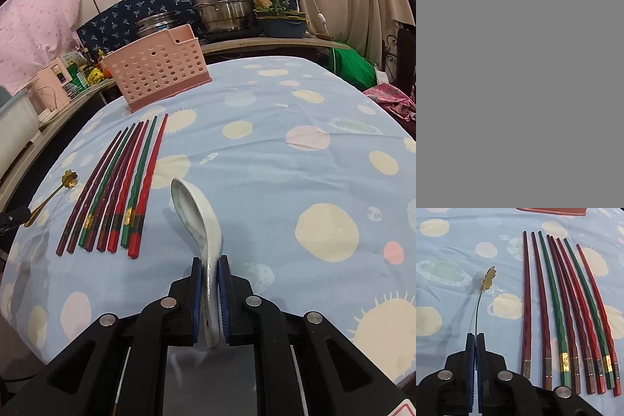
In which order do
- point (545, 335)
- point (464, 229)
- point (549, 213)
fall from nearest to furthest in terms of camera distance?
1. point (545, 335)
2. point (464, 229)
3. point (549, 213)

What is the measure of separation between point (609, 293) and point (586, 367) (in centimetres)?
12.7

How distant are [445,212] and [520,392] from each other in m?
0.30

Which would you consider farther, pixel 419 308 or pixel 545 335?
pixel 545 335

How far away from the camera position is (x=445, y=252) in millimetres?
215

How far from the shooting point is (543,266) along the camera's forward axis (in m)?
0.25

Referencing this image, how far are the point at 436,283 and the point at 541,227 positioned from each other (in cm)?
20.6

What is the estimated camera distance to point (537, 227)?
0.964ft

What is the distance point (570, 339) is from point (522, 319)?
0.06 meters

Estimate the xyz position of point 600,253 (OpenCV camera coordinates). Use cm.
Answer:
(15.2, -9.9, 30.7)

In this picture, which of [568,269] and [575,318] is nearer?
[575,318]

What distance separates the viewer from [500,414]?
70 millimetres

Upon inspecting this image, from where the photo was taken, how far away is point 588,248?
0.30 metres

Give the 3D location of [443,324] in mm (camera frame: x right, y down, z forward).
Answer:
(-73, 13, 169)

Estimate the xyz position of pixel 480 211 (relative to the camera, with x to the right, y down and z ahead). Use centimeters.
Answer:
(-6.2, -17.2, 28.1)

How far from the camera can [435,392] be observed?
6.3 cm

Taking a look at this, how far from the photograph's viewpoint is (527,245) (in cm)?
26.2

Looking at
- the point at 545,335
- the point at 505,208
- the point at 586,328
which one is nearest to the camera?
the point at 545,335

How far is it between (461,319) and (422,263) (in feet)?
0.29

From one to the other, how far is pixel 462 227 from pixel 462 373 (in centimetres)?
23.4

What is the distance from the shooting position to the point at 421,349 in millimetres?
151

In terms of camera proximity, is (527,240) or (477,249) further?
(527,240)

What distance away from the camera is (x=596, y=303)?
0.24 metres
